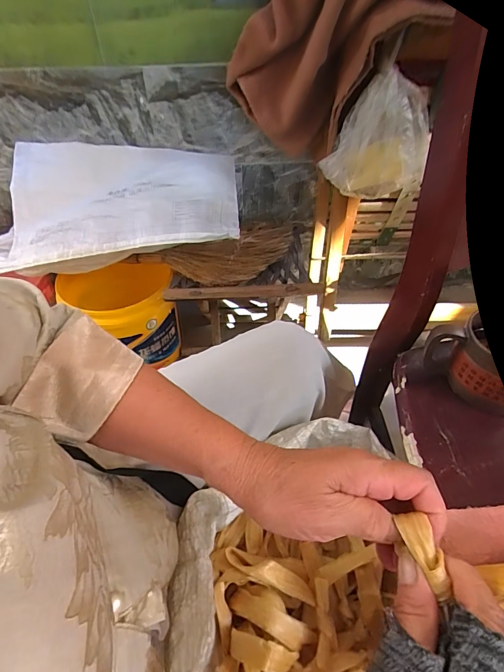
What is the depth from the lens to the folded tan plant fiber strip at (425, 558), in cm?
21.7
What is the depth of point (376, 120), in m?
0.595
